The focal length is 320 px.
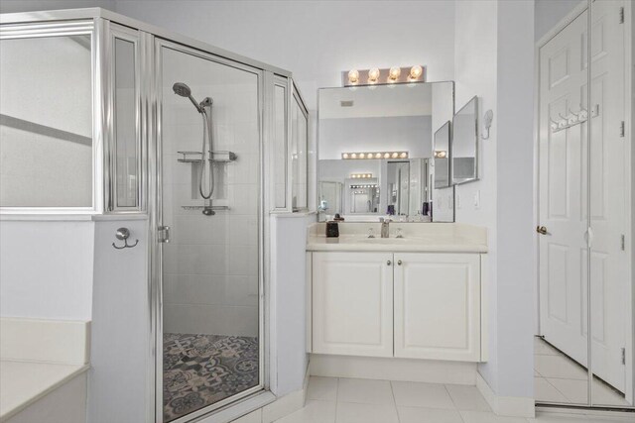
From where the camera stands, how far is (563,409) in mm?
1801

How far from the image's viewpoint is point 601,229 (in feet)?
6.23

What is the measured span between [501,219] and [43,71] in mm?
2299

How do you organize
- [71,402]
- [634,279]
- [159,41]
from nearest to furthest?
[71,402] → [159,41] → [634,279]

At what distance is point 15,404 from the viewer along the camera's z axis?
1.02 meters

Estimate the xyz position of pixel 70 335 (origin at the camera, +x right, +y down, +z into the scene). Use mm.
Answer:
(-973, 489, 1281)

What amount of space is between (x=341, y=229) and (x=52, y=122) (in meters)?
1.94

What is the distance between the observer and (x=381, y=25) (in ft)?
8.74

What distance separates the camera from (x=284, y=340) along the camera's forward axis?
5.99 feet

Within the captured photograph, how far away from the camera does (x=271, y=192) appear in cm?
183

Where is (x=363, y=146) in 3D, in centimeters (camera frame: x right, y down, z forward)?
(38, -55, 271)

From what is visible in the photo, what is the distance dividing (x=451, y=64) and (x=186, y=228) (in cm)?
238

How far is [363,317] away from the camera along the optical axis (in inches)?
80.4

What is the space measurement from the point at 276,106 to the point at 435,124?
1405 mm

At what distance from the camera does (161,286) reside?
4.94 ft

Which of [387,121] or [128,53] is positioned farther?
[387,121]

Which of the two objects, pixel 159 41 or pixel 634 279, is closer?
pixel 159 41

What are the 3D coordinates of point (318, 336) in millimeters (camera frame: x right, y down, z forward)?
(9, 796, 2068)

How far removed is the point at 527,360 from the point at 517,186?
0.95m

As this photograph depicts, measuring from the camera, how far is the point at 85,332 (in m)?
1.28

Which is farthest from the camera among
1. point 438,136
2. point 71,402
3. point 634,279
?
point 438,136

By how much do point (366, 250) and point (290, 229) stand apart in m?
0.52

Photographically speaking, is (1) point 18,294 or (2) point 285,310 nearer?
(1) point 18,294
